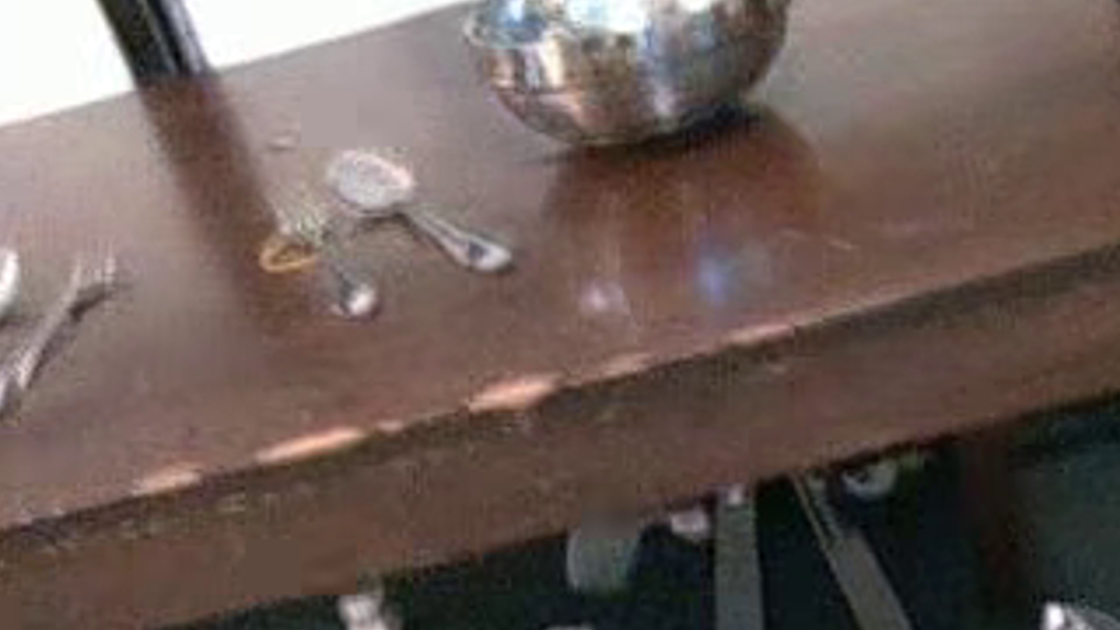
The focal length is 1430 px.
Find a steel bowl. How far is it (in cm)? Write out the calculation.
Position in the image: (610, 54)
Edges: (492, 83), (784, 10)
Span in pixels = √((784 − 492)² + (83 − 10)²) = 301 px
Physical span ≈ 13.5 cm
Distance = focal length × physical span / span in pixels = 1430 × 13.5 / 301 = 64.1 cm
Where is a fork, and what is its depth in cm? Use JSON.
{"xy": [89, 281], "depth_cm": 69.4}
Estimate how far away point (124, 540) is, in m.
0.51
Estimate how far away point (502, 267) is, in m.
0.59
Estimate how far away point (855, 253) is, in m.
0.52
